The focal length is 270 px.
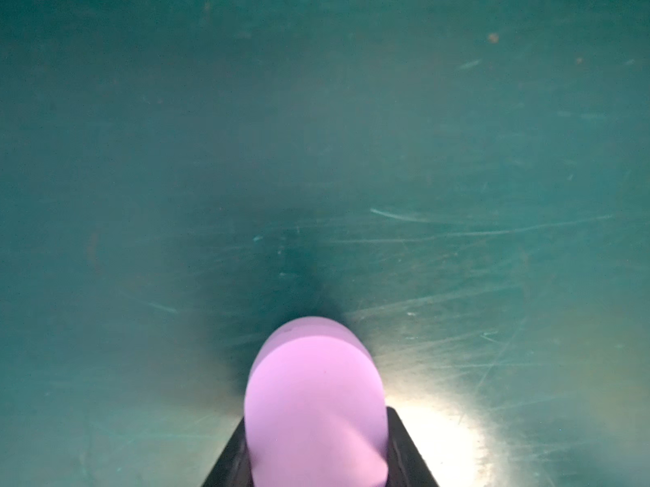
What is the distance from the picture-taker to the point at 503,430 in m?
0.107

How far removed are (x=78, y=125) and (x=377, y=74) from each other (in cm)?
9.8

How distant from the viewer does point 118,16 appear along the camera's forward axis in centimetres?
8.9

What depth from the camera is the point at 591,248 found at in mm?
105

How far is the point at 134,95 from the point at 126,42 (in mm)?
15

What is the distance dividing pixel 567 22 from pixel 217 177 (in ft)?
0.403

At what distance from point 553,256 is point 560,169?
1.12 inches

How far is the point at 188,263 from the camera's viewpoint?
0.094 meters

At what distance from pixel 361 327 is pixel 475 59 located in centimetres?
9.2

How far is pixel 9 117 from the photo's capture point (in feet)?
0.285

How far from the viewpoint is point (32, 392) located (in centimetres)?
9.0

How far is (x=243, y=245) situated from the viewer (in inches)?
3.74

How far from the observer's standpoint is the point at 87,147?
8.9 cm

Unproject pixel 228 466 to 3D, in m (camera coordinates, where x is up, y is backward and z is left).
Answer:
(-0.053, -0.064, 0.024)

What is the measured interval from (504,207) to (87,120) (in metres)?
0.143

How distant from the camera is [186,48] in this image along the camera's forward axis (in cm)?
9.1

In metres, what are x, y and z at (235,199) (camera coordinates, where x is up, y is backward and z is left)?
(0.013, -0.094, 0.031)

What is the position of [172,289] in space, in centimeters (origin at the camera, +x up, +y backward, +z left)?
(-1.6, -9.3, 5.4)
